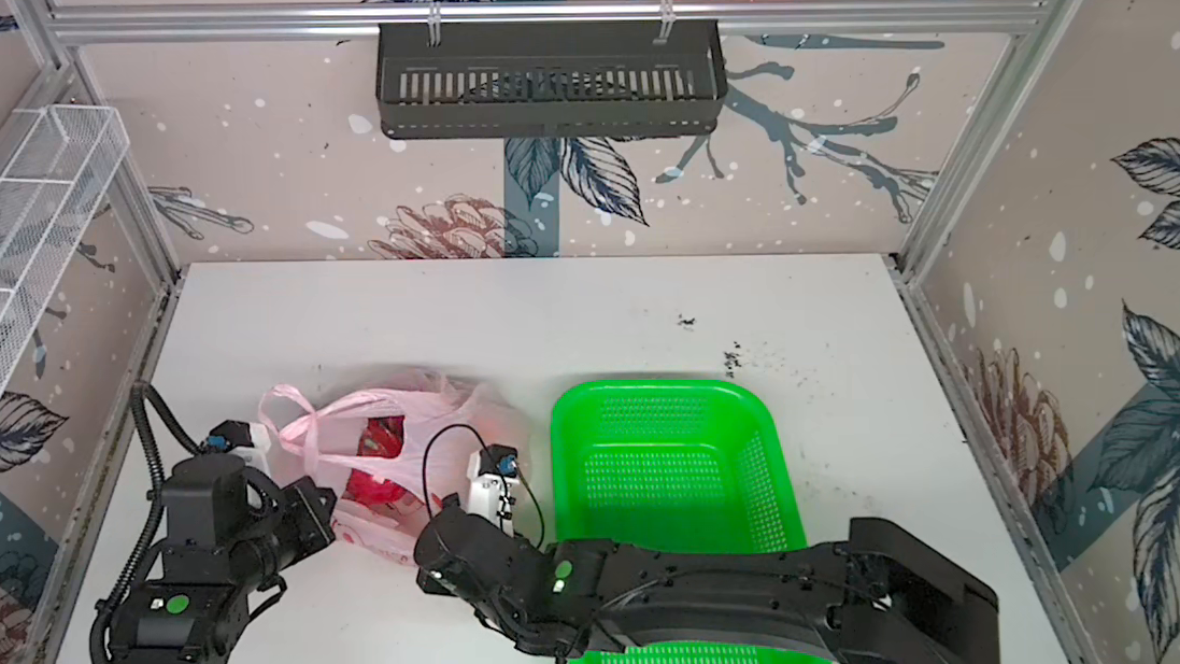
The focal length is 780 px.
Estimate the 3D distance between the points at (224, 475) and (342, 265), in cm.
70.0
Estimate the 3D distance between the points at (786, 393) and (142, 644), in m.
0.861
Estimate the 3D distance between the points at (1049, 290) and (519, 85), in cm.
72.0
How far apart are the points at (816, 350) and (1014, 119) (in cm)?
39.9
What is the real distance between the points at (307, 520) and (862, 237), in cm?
98.0
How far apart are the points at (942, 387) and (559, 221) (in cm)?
60.8
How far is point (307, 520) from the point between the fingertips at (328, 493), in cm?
10.8
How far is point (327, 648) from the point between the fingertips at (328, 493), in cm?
18.5
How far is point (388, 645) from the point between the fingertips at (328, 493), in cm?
18.9
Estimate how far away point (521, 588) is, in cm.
63.0
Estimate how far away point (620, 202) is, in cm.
122.9
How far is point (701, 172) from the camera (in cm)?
118.3
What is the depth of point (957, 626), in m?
0.483
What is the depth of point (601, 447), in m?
1.021
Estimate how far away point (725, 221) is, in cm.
124.5
